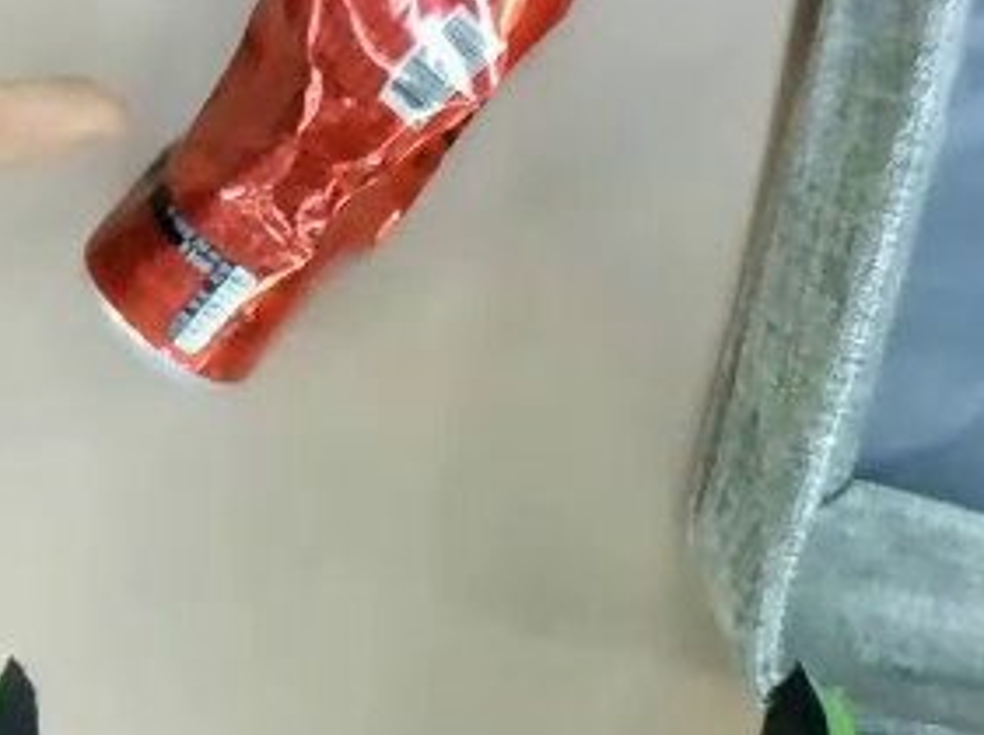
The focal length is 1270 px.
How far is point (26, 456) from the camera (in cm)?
34.8
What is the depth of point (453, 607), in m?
0.343
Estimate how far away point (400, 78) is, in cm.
26.1
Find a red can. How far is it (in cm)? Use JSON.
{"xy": [397, 26], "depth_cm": 25.6}
